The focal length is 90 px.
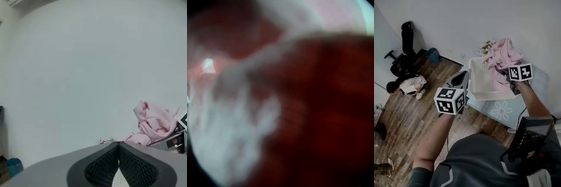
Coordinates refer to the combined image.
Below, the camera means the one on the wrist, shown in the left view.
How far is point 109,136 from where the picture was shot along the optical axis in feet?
2.01

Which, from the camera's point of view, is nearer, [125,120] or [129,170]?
[129,170]

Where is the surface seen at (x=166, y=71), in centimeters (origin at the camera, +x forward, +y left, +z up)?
(54.6, -56.0, 18.9)

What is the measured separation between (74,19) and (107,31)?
0.43 m

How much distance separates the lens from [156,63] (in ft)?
1.88

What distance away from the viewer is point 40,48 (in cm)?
92.7

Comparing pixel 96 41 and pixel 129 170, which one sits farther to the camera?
pixel 96 41

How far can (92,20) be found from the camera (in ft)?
2.58

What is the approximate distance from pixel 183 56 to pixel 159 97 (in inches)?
18.56

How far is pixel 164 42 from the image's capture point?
569 mm

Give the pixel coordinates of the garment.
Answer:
(154, 123)

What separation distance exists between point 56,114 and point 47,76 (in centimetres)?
35.9

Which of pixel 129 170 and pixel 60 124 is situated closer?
pixel 129 170

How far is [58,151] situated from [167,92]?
1.05m

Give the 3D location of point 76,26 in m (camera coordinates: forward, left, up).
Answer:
(0.826, 0.204, 0.675)

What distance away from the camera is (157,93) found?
21.68 inches

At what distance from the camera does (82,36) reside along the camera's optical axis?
785 millimetres

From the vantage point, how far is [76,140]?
0.69 m
